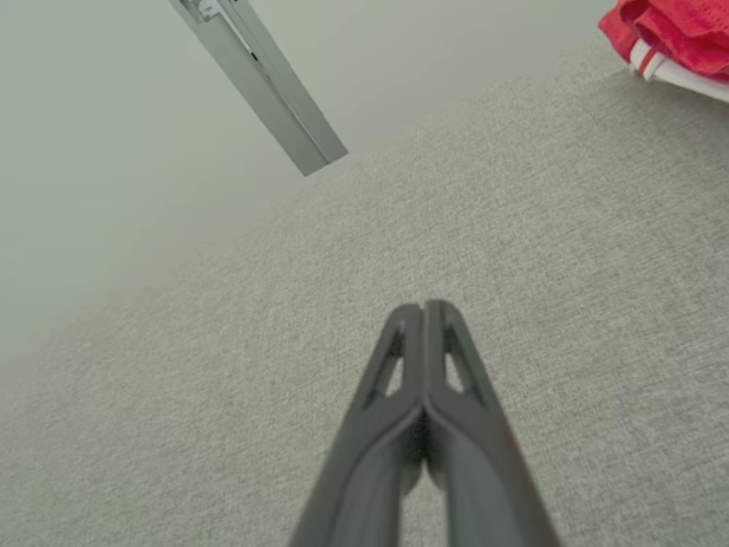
What is the distance between the camera and the point at (195, 58), in millimeters?
725 millimetres

Estimate the true distance between the point at (319, 411) and the point at (594, 111). Measure in millimeters.
201 millimetres

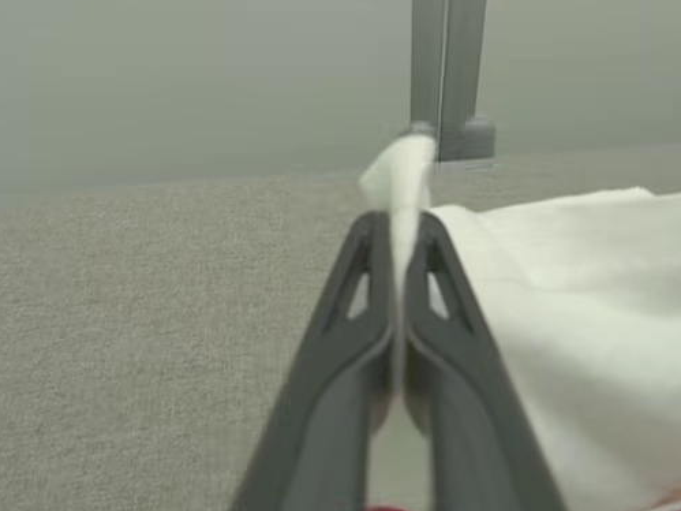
What is the distance between the camera and the point at (516, 29), in millimeters?
653 millimetres

Estimate the true distance between the point at (139, 36) and the point at (404, 59). Measure in millimeters.
264 millimetres

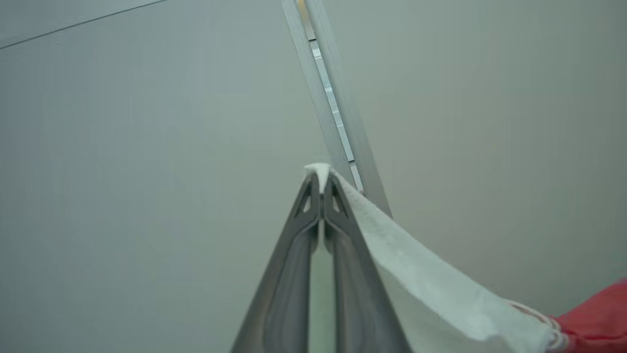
What is the distance between the camera and the point at (445, 180), in millimeters?
485 millimetres

Estimate the true distance between the point at (74, 117) and the point at (504, 193). Measure in millimeters.
843 millimetres

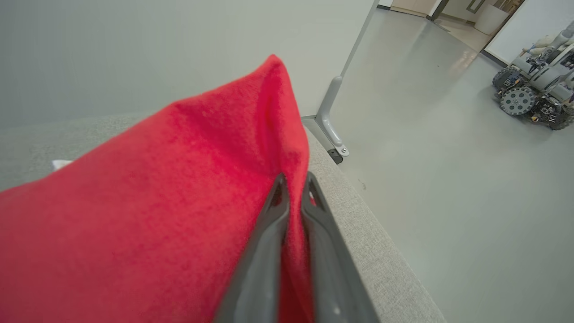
What is the distance between the camera and the point at (115, 51), in millimeters?
418 millimetres

Estimate the true distance between the point at (136, 97) and the point at (54, 40). Measure in millimeters.
161 millimetres

